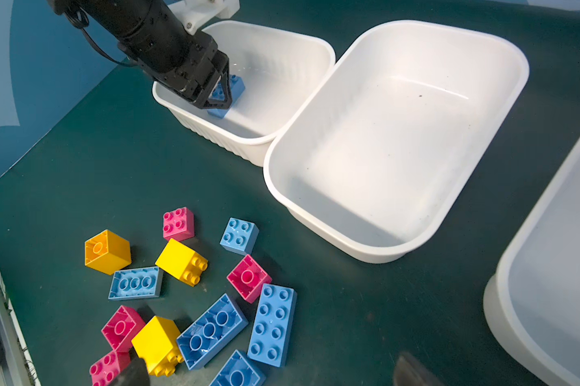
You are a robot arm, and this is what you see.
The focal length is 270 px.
Printing this photo line by line beginning at the top, would the small blue brick seen at (221, 322) start printing later than the yellow brick seen at (180, 261)? Answer: Yes
If a printed copy of the photo were rotated by 180 degrees once, where would the yellow brick seen at (180, 261) be, right or left? Answer: Right
